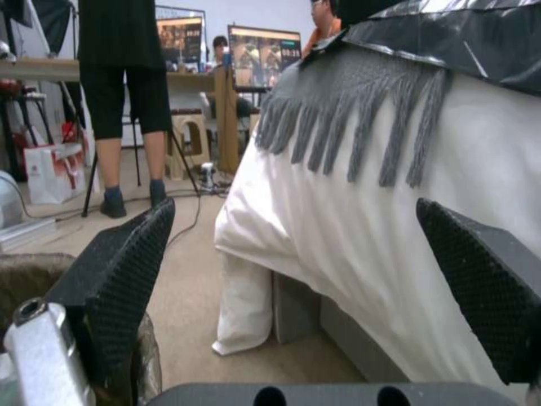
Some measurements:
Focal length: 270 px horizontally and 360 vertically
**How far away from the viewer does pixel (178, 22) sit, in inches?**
102.9 in, roughly.

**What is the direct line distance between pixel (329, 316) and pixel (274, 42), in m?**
1.772 m

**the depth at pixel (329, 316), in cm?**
The camera is 66.1 cm from pixel (329, 316).

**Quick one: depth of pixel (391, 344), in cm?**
Maybe 32.3 cm.

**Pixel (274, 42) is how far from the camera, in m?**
It's about 2.047 m away.

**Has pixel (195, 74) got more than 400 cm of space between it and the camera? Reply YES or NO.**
NO

